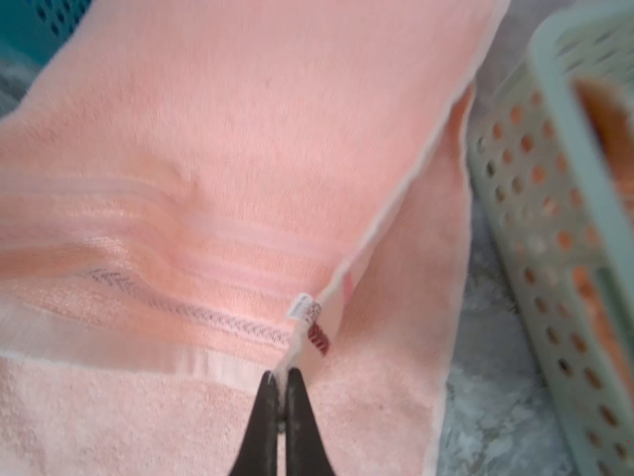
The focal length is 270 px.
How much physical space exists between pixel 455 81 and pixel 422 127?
41 mm

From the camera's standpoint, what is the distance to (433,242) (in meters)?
0.19

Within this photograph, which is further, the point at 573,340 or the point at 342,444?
the point at 342,444

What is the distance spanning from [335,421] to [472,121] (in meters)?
0.20

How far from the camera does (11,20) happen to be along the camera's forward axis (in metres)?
0.15

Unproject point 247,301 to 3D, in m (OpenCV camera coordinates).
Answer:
(-0.045, 0.037, 0.164)

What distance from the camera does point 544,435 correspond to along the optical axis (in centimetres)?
17.4

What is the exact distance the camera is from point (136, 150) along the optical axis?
0.16m

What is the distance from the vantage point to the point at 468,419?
0.571 ft

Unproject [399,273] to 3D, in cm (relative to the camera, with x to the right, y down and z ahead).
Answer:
(5.2, 2.1, 18.3)

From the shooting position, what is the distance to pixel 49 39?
172mm

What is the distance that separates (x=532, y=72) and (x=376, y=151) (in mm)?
78

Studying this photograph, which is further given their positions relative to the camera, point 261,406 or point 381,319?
point 381,319

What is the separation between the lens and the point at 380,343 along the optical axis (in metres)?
0.18

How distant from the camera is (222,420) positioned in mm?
165

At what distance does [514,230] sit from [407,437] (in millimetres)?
130
